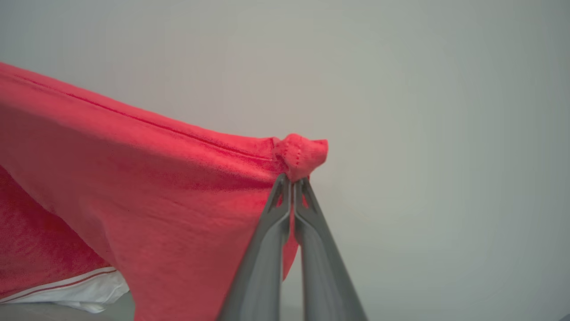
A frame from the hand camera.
Now find how far the plain pale backdrop at pixel (x=445, y=134) is from the spot at pixel (x=367, y=109). Reply in plain English. -> The straight-line distance between the spot at pixel (x=367, y=109) and the plain pale backdrop at pixel (x=445, y=134) is 3.4 in.
quick check: the spot at pixel (x=484, y=78) or the plain pale backdrop at pixel (x=445, y=134) closer to cam? Reply in plain English. -> Of the spot at pixel (x=484, y=78) and the plain pale backdrop at pixel (x=445, y=134), nearest the camera position is the spot at pixel (x=484, y=78).
What's the depth to the spot at pixel (x=368, y=68)? Reply in plain English. -> The spot at pixel (x=368, y=68) is at a depth of 8.0 in.
i need the depth for the spot at pixel (x=176, y=61)
Reply in plain English. -> In camera coordinates, the spot at pixel (x=176, y=61) has a depth of 9.5 in.
What depth would a depth sensor at the camera report for the spot at pixel (x=163, y=46)? Reply in plain English. -> In this image, the depth of the spot at pixel (x=163, y=46) is roughly 9.0 in.
Let me know the depth of the spot at pixel (x=457, y=89). Reply in plain English. -> Measured from the camera, the spot at pixel (x=457, y=89) is 7.8 in away.
Depth of the spot at pixel (x=367, y=109) from the viewer? Reply in plain English. -> From where the picture was taken, the spot at pixel (x=367, y=109) is about 8.9 in away.
